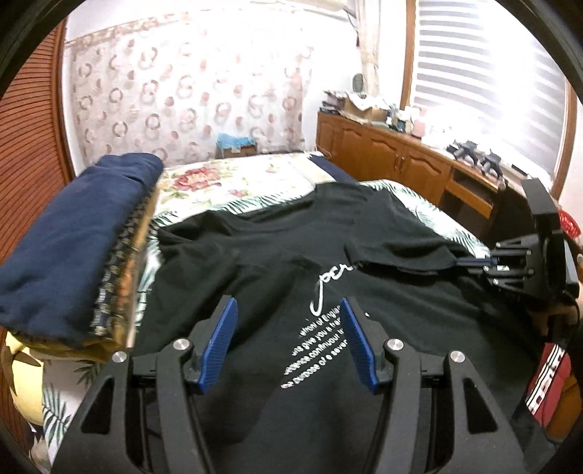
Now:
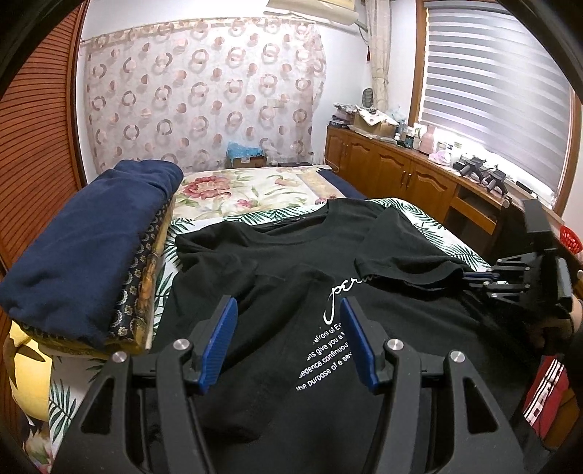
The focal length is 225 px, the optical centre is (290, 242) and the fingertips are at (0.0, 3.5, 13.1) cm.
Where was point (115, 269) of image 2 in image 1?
[91, 266]
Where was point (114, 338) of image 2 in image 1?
[93, 338]
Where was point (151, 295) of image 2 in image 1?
[132, 291]
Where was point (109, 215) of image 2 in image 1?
[86, 211]
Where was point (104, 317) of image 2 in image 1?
[80, 316]
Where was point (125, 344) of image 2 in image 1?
[106, 344]
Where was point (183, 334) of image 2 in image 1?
[169, 332]
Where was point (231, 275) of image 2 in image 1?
[212, 266]
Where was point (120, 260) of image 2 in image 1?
[95, 256]
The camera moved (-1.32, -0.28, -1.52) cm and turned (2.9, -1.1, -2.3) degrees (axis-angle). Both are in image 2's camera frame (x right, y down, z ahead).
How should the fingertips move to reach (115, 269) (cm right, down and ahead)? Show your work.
In image 1: (91, 266)
Lens distortion: too large to triangulate
Depth by eye ~ 14.0 cm
Right of the camera ~ -14.1 cm
Down from the camera ~ 2.2 cm
Offset = (right, down, depth) - fingertips = (-14.1, 2.2, 14.0) - (0.0, 3.5, 13.1) = (-14.1, -1.3, 0.9) cm
Between the fingers? no
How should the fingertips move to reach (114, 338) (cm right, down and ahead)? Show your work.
In image 1: (93, 338)
Lens distortion: too large to triangulate
Depth by eye ~ 12.5 cm
Right of the camera ~ -14.0 cm
Down from the camera ~ 7.6 cm
Offset = (right, down, depth) - fingertips = (-14.0, 7.6, 12.5) - (0.0, 3.5, 13.1) = (-14.0, 4.1, -0.6) cm
Between the fingers? no
